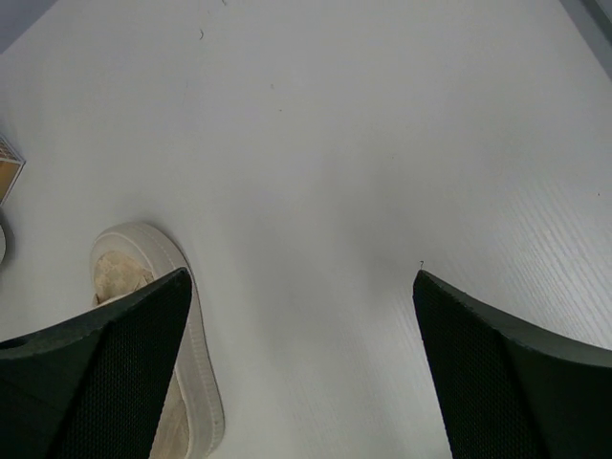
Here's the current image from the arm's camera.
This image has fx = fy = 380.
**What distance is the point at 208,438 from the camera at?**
13.7 in

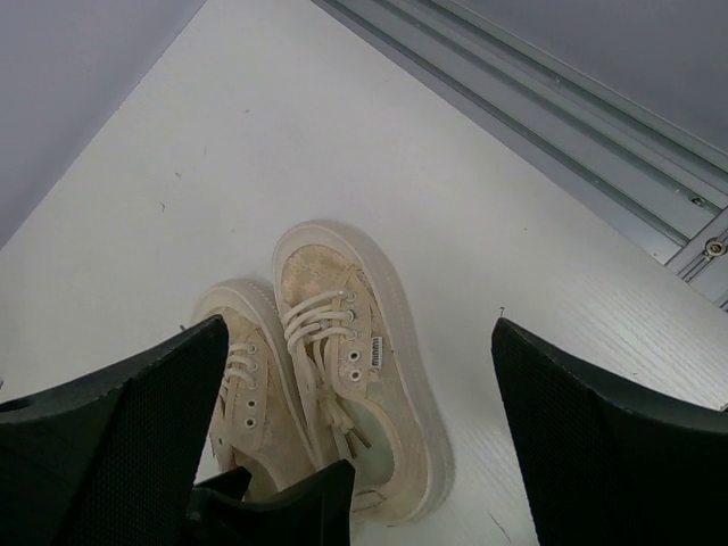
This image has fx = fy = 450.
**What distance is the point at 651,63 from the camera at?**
13.0 in

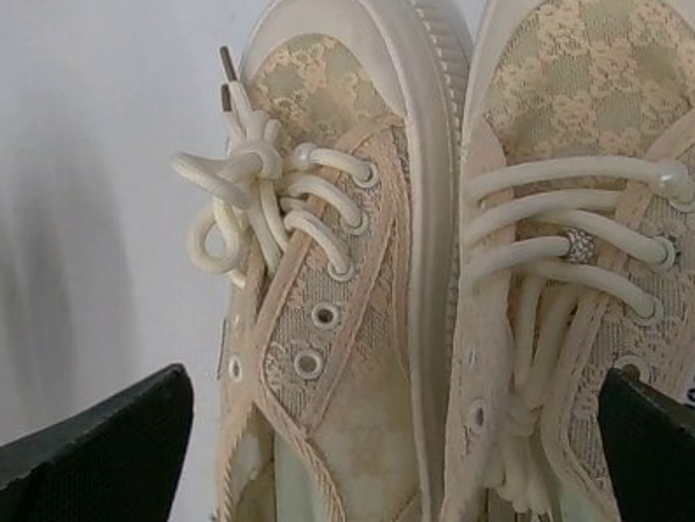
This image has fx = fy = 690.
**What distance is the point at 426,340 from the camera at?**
8.6 in

